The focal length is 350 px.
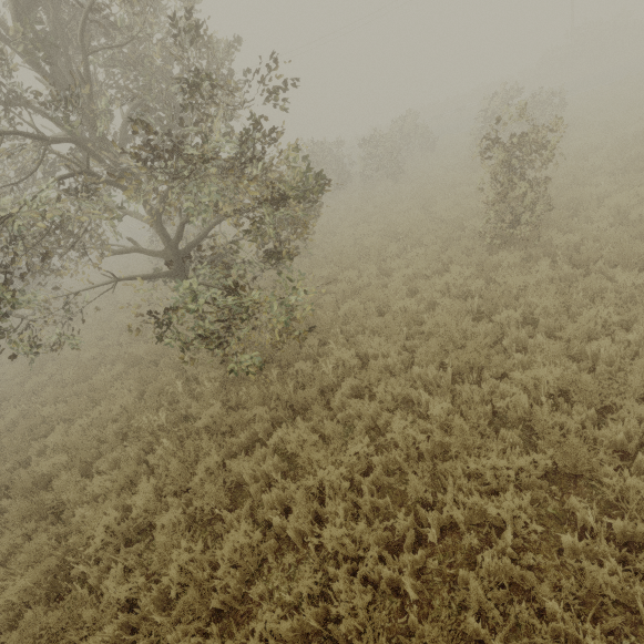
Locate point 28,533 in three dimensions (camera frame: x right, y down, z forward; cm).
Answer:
(-505, 363, 616)

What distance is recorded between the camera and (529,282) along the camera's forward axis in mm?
7403

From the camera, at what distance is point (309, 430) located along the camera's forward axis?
20.5 ft

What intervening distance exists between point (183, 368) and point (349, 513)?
23.1 ft

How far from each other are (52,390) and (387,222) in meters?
12.4

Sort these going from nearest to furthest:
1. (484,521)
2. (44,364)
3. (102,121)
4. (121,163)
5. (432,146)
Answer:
(484,521), (102,121), (121,163), (44,364), (432,146)

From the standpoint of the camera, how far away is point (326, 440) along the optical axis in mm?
6037

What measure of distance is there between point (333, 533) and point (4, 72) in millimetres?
9046

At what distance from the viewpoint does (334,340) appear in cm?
749

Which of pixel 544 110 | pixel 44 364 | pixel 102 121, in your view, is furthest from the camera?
pixel 544 110

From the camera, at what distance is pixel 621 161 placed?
11.1m

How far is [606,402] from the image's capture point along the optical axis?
4.63 metres

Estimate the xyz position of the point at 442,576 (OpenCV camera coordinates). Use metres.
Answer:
(1.34, 2.83, 4.00)

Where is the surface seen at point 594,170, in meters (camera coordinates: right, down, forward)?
(8.32, -4.64, 10.75)

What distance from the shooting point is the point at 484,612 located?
143 inches

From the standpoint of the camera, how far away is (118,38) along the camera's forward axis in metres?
8.22

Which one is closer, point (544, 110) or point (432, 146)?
point (544, 110)

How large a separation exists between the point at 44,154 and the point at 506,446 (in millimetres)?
8861

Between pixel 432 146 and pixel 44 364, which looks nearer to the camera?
pixel 44 364

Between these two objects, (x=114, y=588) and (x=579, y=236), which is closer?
(x=114, y=588)

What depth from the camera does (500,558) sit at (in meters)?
3.96

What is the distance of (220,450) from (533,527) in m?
5.03
